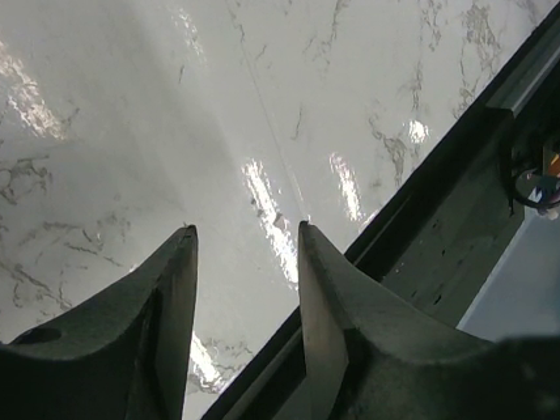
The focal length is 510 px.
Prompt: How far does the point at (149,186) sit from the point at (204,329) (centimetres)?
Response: approximately 6.5cm

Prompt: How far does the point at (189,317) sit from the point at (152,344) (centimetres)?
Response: approximately 4.6cm

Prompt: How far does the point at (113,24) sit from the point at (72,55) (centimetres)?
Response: approximately 1.5cm

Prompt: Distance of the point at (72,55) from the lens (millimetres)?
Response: approximately 130mm

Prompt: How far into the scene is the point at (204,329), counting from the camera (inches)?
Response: approximately 7.7in

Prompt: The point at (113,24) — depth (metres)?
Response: approximately 0.135m

